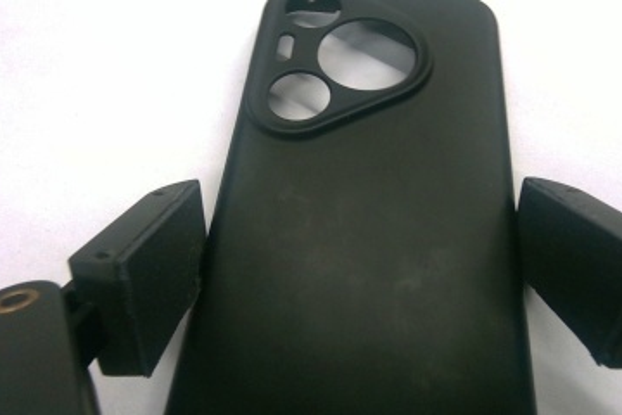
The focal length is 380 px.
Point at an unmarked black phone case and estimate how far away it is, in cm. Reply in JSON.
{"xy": [356, 317], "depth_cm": 7.6}
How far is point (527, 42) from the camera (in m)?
0.130
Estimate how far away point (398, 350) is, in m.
0.074
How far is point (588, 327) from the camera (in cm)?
6.9
